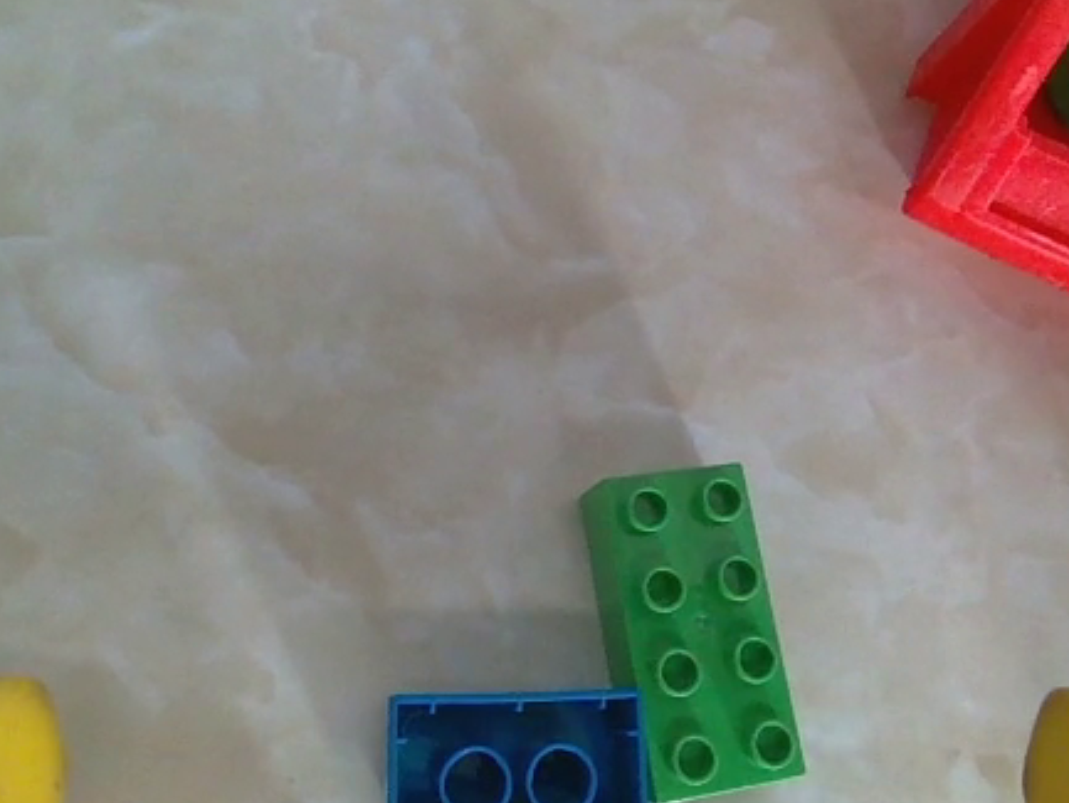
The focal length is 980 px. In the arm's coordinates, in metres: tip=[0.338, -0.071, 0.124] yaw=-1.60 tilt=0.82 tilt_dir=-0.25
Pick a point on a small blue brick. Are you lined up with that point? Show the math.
Small blue brick: at (517, 784)
Spot straight below the gripper: (428, 728)
Error right in the picture ≈ 0.016 m
Error up in the picture ≈ -0.011 m
Picture right, in the arm's axes = (cos(yaw), sin(yaw)) = (cos(-1.60), sin(-1.60)) = (-0.029, -1.000)
Picture up, in the arm's axes = (-sin(yaw), cos(yaw)) = (1.000, -0.029)
Move = error right * picture right + error up * picture up = 0.016 * (-0.029, -1.000) + (-0.011) * (1.000, -0.029) = (-0.011, -0.016) m
Target = tip + move = (0.338, -0.071) + (-0.011, -0.016) = (0.327, -0.087) m
Distance to move = sqrt((-0.011)^2 + (-0.016)^2) = 0.019 m
Lined up (within 0.02 m)? 0.019 < 0.02, so yes
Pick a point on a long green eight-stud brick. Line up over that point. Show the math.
Long green eight-stud brick: at (692, 633)
Spot straight below the gripper: (428, 728)
Error right in the picture ≈ 0.052 m
Error up in the picture ≈ 0.018 m
Picture right, in the arm's axes = (cos(yaw), sin(yaw)) = (cos(-1.60), sin(-1.60)) = (-0.029, -1.000)
Picture up, in the arm's axes = (-sin(yaw), cos(yaw)) = (1.000, -0.029)
Move = error right * picture right + error up * picture up = 0.052 * (-0.029, -1.000) + 0.018 * (1.000, -0.029) = (0.016, -0.053) m
Target = tip + move = (0.338, -0.071) + (0.016, -0.053) = (0.354, -0.124) m
Distance to move = sqrt(0.016^2 + (-0.053)^2) = 0.055 m
Lined up to begin with (within 0.02 m)? 0.055 >= 0.02, so no
